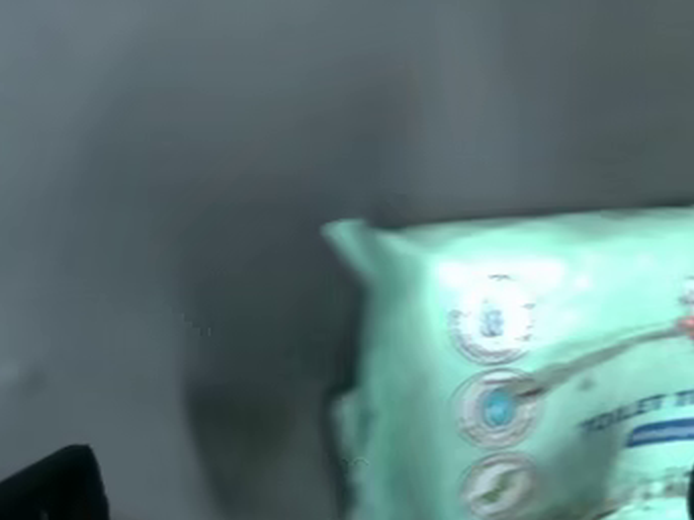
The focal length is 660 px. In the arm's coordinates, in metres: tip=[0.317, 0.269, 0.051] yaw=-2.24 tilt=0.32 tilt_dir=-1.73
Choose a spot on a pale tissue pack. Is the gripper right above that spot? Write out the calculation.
Pale tissue pack: pixel (593, 344)
Where the gripper would land: (380, 430)
Error right in the image ≈ 0.034 m
Error up in the image ≈ 0.013 m
Image right, in the arm's axes = (cos(yaw), sin(yaw)) = (cos(-2.24), sin(-2.24)) = (-0.620, -0.784)
Image up, in the arm's axes = (-sin(yaw), cos(yaw)) = (0.784, -0.620)
Move = error right × image right + error up × image up = 0.034 × (-0.620, -0.784) + 0.013 × (0.784, -0.620) = (-0.011, -0.035) m
New position = tip + move = (0.317, 0.269) + (-0.011, -0.035) = (0.306, 0.234) m
Length of the move = √((-0.011)² + (-0.035)²) = 0.037 m
Lined up (within 0.02 m)? 0.037 ≥ 0.02, so no
